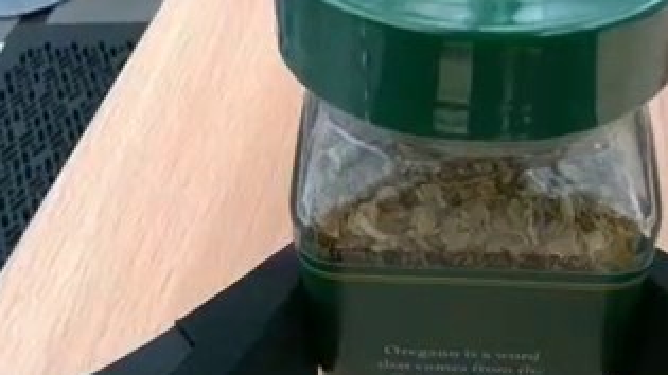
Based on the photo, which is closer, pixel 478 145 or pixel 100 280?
pixel 478 145

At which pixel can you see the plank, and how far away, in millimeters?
(145, 185), 198 millimeters

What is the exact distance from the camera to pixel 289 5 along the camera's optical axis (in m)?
0.07

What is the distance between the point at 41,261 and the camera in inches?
7.39

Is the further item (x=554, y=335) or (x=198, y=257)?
(x=198, y=257)

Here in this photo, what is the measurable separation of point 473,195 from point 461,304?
0.047ft

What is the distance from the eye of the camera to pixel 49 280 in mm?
184

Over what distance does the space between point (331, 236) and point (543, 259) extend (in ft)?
0.08

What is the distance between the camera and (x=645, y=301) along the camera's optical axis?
0.08 metres

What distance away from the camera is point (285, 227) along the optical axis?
0.18 meters

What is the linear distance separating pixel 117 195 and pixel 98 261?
21mm

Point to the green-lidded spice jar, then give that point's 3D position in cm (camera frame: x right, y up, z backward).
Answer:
(476, 185), at (1.5, 0.0, -7.1)

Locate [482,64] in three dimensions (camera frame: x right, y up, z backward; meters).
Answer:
(0.012, 0.010, -0.056)

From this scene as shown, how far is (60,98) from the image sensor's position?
0.71 meters

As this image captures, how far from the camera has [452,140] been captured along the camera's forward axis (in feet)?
0.20

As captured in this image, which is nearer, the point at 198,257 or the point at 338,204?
the point at 338,204

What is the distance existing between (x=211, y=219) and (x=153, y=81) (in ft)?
0.20

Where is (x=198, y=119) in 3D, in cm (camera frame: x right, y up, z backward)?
(-4.0, 2.1, -21.0)

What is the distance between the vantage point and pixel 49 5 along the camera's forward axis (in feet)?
5.90
